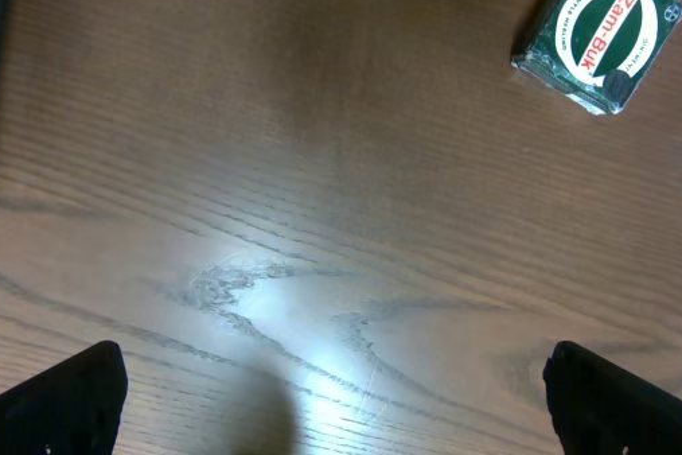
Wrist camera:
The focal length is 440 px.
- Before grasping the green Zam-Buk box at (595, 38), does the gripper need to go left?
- no
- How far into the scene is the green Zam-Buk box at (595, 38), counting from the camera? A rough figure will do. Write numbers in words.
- twenty-two centimetres
